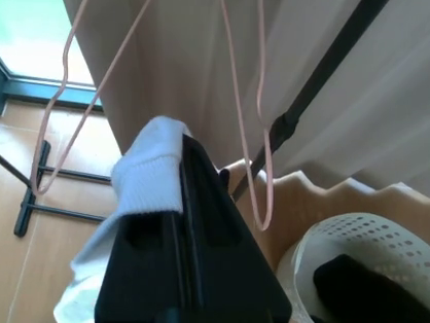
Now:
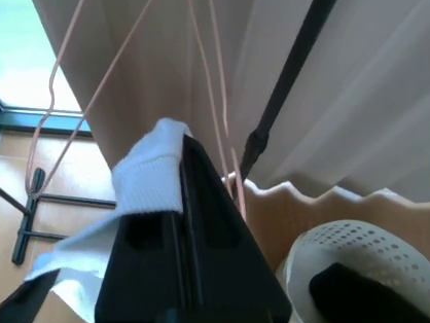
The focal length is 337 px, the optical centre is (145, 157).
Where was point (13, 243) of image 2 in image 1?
[16, 215]
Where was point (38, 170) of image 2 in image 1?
[44, 142]
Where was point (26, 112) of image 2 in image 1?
[33, 82]
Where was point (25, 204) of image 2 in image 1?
[29, 176]
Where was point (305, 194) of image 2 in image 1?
[316, 185]
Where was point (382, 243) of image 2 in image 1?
[395, 238]
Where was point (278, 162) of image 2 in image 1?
[295, 150]
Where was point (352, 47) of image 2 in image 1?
[397, 30]
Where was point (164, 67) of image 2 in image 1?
[185, 41]
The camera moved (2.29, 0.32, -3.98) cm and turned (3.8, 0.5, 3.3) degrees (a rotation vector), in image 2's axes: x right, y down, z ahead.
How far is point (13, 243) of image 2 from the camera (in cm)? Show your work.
Same point in image 1: (16, 215)
Lens distortion: small
Corrected for the turn = (16, 215) rotated by (-3.8, -0.5, -3.3) degrees = (15, 246)
Parallax in y = 246 - 243 = 3 px, too small to triangulate
Depth ≈ 136.4 cm
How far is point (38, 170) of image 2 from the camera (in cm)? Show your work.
Same point in image 1: (44, 142)
Lens distortion: small
Corrected for the turn = (44, 142) rotated by (-3.8, -0.5, -3.3) degrees = (41, 170)
Parallax in x = 41 - 38 = 3 px, too small to triangulate
Depth ≈ 145.4 cm
